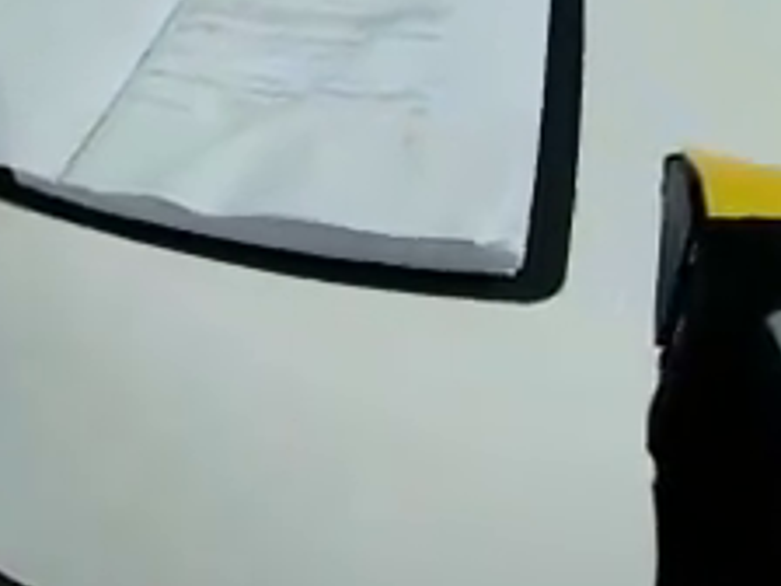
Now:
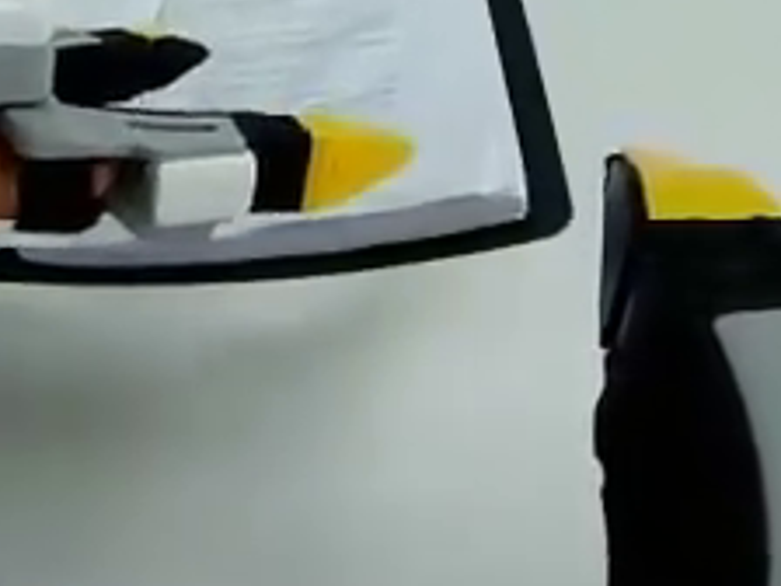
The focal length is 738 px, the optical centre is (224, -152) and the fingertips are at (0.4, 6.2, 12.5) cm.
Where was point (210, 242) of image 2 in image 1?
[211, 217]
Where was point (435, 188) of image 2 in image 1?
[433, 222]
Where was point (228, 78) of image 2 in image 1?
[264, 39]
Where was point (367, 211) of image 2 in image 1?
[363, 227]
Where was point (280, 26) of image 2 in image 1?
out of view
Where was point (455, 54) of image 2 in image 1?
[498, 71]
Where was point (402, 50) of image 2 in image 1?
[448, 53]
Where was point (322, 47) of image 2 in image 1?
[369, 27]
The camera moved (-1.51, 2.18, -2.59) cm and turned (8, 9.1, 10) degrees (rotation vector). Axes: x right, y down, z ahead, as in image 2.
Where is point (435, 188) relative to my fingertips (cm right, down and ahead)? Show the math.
Same point in image 1: (433, 222)
Lens distortion: significant, but it mostly cancels in the depth
Corrected for the turn = (433, 222) rotated by (-8, -9.1, -10) degrees = (395, 308)
Parallax in y = 308 - 188 = 120 px
Pixels from centre = 308 - (-152) = 460 px
Depth = (focal length * move down - pixels from centre * move ahead) / parallax = (738 * 2.18 - 460 * (-2.59)) / 120 = (1608.84 - (-1191.4)) / 120 = 2800.24 / 120 = 23.3 cm
Right of the camera: about 7.4 cm
Down from the camera: about 12.0 cm
From the fingertips = (right, down, depth) - fingertips = (7.4, 12.0, 23.3) - (0.4, 6.2, 12.5) = (7.0, 5.8, 10.8) cm
Would the fingertips close on that exact spot? no
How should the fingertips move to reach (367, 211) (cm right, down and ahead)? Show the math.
Same point in image 1: (363, 227)
Lens distortion: significant, but it mostly cancels in the depth
Corrected for the turn = (363, 227) rotated by (-8, -9.1, -10) degrees = (327, 333)
Parallax in y = 333 - 211 = 122 px
Pixels from centre = 333 - (-152) = 485 px
Depth = (focal length * move down - pixels from centre * move ahead) / parallax = (738 * 2.18 - 485 * (-2.59)) / 122 = (1608.84 - (-1256.15)) / 122 = 2864.99 / 122 = 23.5 cm
Right of the camera: about 5.0 cm
Down from the camera: about 12.8 cm
From the fingertips = (right, down, depth) - fingertips = (5.0, 12.8, 23.5) - (0.4, 6.2, 12.5) = (4.6, 6.6, 11.0) cm
Would the fingertips close on that exact spot? no
